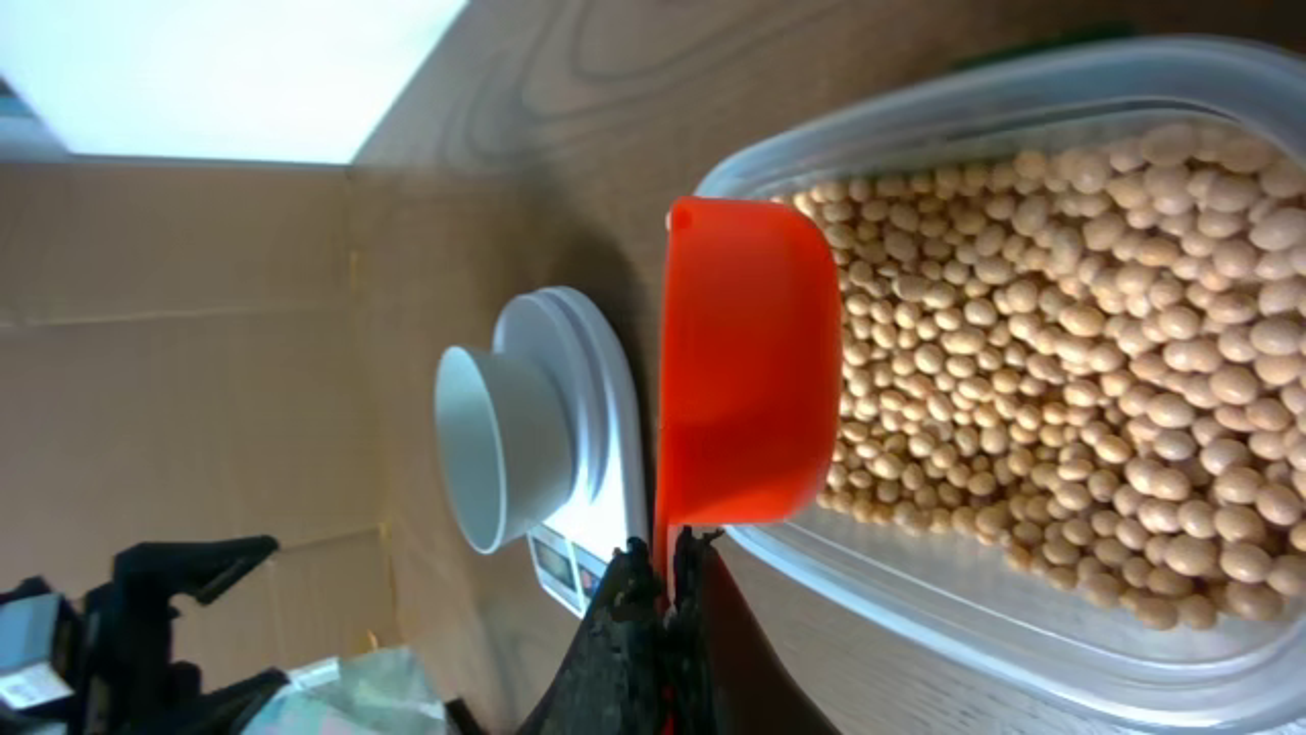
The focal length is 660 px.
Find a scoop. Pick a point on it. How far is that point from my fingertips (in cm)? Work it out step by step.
Where the fingertips would meet: at (645, 607), depth ~ 9.5 cm
Scoop: at (749, 297), depth ~ 10.7 cm
Forward = object depth - fingertip depth = 10.7 - 9.5 = 1.2 cm
Right of the fingertips ~ 1.7 cm
Down from the fingertips ~ -4.6 cm
Total distance = sqrt(forward**2 + right**2 + down**2) = sqrt(1.2**2 + 1.7**2 + (-4.6)**2) = 5.0 cm
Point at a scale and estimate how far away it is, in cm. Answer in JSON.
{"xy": [551, 327], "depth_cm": 37.4}
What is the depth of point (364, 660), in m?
1.117
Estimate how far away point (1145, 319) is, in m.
0.123
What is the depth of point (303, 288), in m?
1.040
